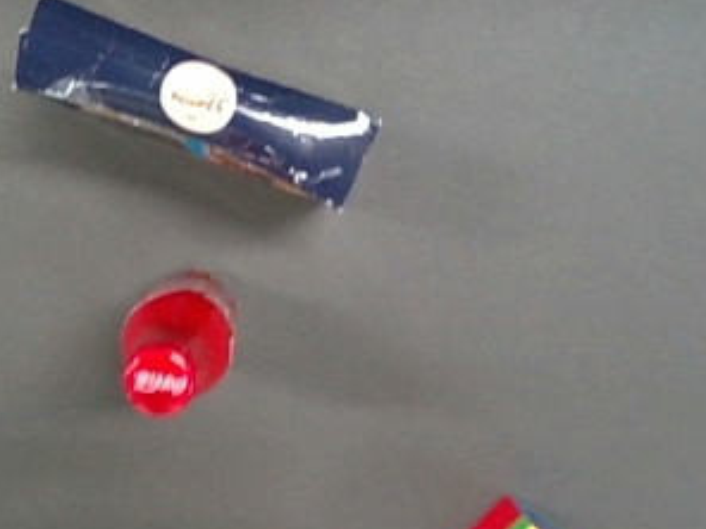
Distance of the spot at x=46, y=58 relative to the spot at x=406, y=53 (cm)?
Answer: Around 21.5cm.
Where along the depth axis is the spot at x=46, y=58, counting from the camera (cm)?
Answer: It's 38.4cm away.
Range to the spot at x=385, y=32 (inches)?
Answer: I'd estimate 20.7in.
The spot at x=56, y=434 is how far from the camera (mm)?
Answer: About 525mm from the camera.
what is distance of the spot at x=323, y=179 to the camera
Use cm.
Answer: 40.7cm.
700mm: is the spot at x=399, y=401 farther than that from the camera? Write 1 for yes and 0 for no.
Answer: 0
